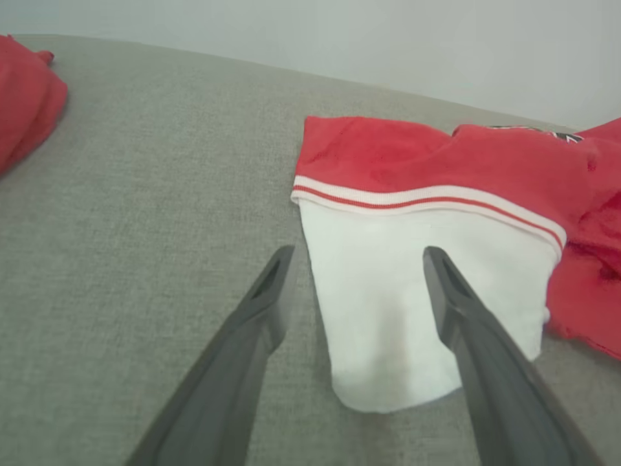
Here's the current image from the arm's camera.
[request] What's nearer the camera in this picture, the spot at pixel [456, 424] or the spot at pixel [372, 197]?
[reply] The spot at pixel [456, 424] is the nearer one.
[request] Would the spot at pixel [251, 44] be farther from the viewpoint than the spot at pixel [80, 325]?
[reply] Yes.
[request] Say the depth of the spot at pixel [184, 332]. Roughly is fine.
[reply] Roughly 0.13 m.
[request] How far off is the spot at pixel [601, 331] from the spot at pixel [80, 325]? Roughly is fine.
[reply] Straight line: 0.24 m.
[request] whether the spot at pixel [601, 331] is farther from the viewer than the spot at pixel [152, 78]
[reply] No.
